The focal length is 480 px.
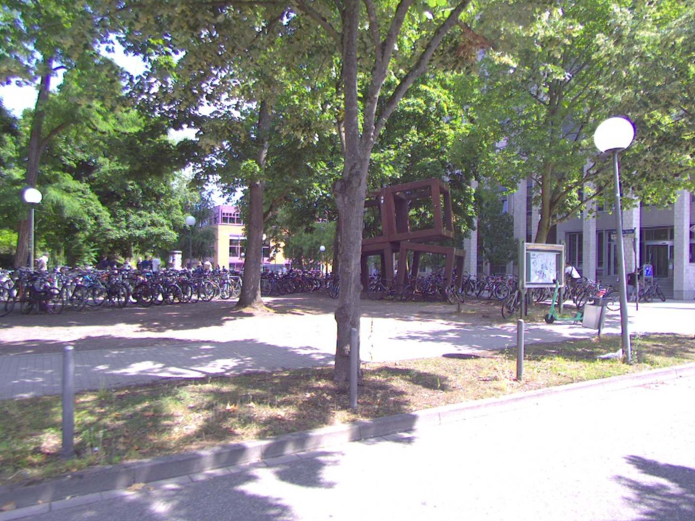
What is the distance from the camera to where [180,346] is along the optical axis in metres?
7.58

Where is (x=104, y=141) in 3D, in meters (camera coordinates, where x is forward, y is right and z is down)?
(10.55, -5.47, -2.57)

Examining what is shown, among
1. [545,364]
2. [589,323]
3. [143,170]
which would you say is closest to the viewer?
[545,364]

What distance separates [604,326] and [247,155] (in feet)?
31.1

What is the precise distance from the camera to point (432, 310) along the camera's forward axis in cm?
1439

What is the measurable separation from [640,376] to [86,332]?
9274 mm

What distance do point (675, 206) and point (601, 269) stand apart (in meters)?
9.90

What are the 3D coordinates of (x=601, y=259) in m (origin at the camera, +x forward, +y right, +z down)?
(38.18, 19.54, -0.09)

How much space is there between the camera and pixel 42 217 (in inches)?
1061

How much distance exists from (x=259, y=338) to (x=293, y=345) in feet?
3.25

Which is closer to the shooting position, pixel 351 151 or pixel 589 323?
pixel 351 151

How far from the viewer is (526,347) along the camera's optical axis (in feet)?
28.3

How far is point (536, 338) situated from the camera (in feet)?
31.6

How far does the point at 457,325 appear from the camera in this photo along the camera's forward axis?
1137 centimetres

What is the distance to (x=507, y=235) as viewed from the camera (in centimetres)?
3761

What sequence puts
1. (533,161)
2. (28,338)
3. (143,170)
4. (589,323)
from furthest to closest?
(533,161) > (143,170) > (589,323) > (28,338)

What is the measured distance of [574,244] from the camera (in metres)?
40.3

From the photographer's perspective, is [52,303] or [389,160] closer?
[52,303]

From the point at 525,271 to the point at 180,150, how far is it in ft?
32.8

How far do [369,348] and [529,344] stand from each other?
3.14m

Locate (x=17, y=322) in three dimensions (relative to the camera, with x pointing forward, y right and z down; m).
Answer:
(9.24, -6.62, 1.19)

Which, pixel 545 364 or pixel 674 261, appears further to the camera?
pixel 674 261

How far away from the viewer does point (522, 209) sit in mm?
38034
